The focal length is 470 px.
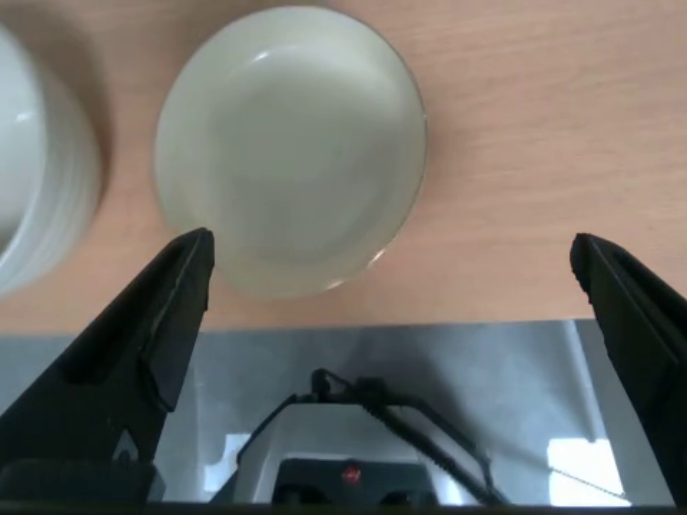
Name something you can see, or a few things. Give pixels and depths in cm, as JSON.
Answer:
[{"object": "shallow dish", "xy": [289, 150], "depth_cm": 25.3}]

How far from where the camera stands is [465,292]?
22.2 centimetres

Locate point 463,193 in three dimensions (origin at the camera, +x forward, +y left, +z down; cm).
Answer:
(22.7, -5.9, -3.1)

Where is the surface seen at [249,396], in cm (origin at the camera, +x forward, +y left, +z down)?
(107.3, 21.2, 31.8)

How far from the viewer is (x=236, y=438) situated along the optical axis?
108.8 cm

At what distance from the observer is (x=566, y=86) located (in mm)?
222

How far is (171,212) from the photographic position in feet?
0.83

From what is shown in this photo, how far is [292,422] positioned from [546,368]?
0.49 metres

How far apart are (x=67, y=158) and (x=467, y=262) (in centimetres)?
20.0

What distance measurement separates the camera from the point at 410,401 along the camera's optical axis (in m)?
0.89

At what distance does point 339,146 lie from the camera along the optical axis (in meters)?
0.25

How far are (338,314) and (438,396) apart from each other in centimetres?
78.4

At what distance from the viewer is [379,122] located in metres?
0.24

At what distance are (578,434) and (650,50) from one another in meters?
0.85

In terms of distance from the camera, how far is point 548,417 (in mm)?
889

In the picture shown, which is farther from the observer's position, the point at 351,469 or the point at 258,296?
the point at 351,469

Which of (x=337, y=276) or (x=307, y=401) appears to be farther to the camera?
(x=307, y=401)
